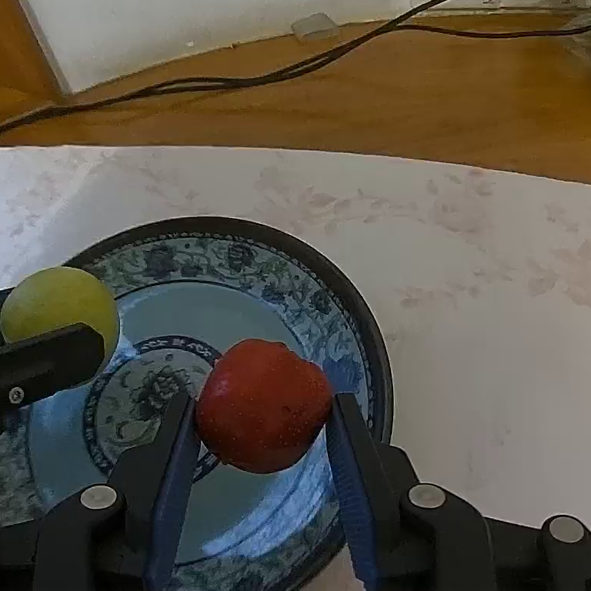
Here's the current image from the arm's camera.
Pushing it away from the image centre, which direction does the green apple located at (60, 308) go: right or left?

left

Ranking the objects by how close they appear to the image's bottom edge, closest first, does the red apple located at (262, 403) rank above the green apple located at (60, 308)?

yes

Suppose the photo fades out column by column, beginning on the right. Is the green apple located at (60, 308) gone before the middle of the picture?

no

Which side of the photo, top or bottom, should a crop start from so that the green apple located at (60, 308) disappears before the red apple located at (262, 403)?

top

